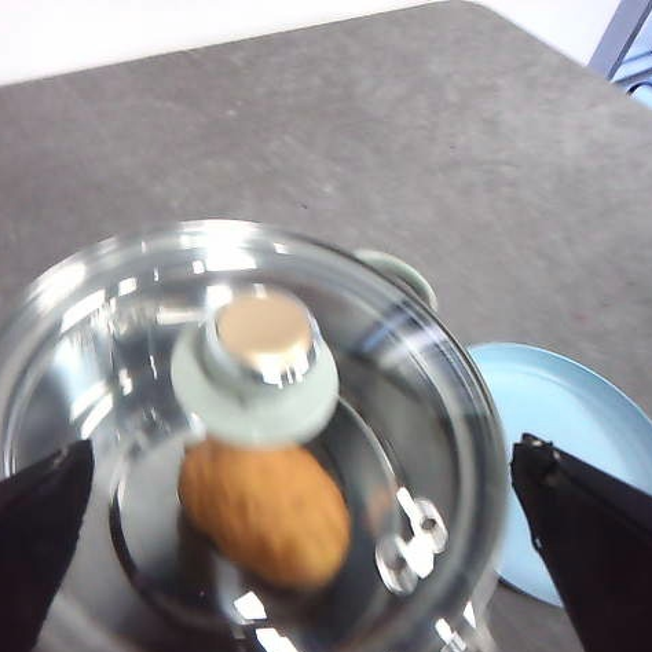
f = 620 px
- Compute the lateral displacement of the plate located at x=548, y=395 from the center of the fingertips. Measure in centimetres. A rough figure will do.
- Maybe 19 centimetres to the right.
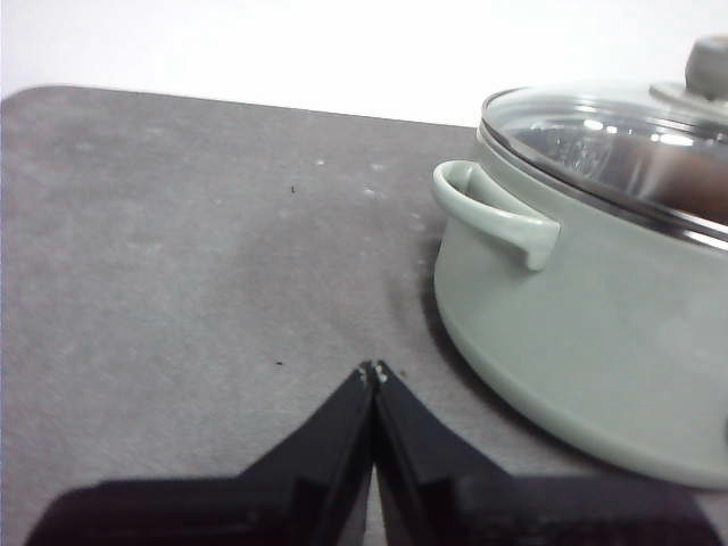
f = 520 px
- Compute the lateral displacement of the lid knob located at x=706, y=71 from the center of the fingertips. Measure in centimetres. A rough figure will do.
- Maybe 16 centimetres to the right.
